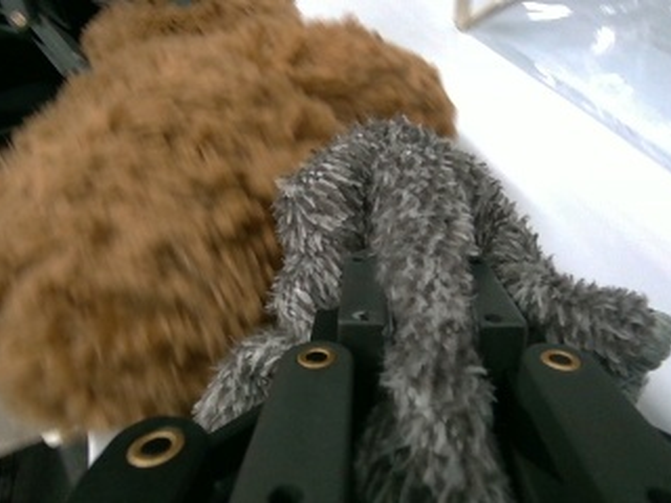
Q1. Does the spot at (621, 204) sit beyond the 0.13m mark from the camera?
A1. yes

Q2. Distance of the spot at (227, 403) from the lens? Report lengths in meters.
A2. 0.085

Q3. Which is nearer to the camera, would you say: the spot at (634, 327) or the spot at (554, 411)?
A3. spot at (554, 411)

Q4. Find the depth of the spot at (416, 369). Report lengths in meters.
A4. 0.067

